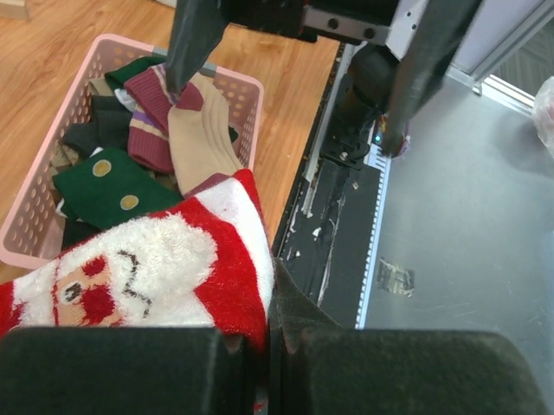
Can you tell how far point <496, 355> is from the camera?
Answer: 3.3 centimetres
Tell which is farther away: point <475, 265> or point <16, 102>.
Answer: point <475, 265>
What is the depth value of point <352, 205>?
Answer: 55.1 centimetres
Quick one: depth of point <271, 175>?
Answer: 53.2 centimetres
